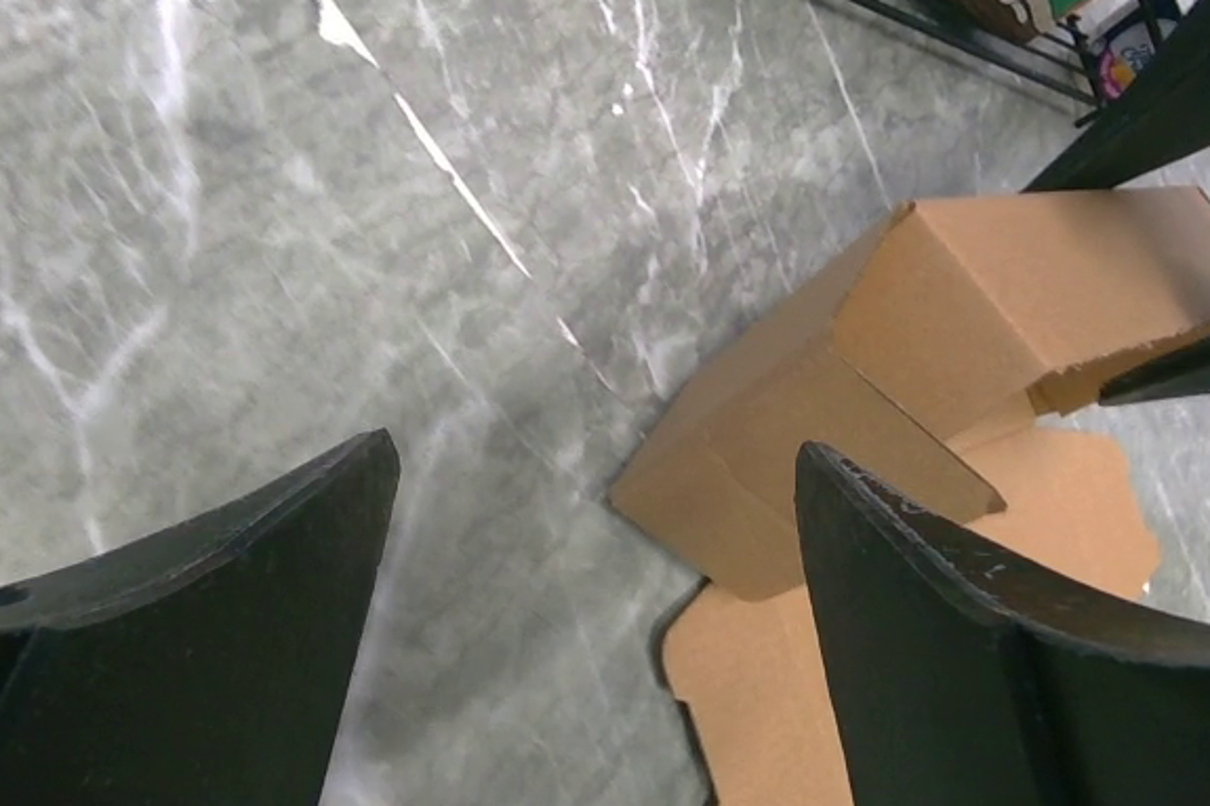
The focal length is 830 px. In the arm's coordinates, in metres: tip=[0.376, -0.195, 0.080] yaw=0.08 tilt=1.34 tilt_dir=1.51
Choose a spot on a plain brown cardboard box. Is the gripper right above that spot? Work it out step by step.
Plain brown cardboard box: pixel (979, 314)
Where the gripper would land: (461, 525)
Offset right in the image ≈ 0.072 m
Offset up in the image ≈ 0.035 m
Image right, in the arm's axes = (cos(yaw), sin(yaw)) = (cos(0.08), sin(0.08)) = (0.997, 0.080)
Image up, in the arm's axes = (-sin(yaw), cos(yaw)) = (-0.080, 0.997)
Move = offset right × image right + offset up × image up = 0.072 × (0.997, 0.080) + 0.035 × (-0.080, 0.997) = (0.069, 0.041) m
New position = tip + move = (0.376, -0.195) + (0.069, 0.041) = (0.445, -0.154) m
Length of the move = √(0.069² + 0.041²) = 0.080 m
Lined up (within 0.02 m)? 0.080 ≥ 0.02, so no
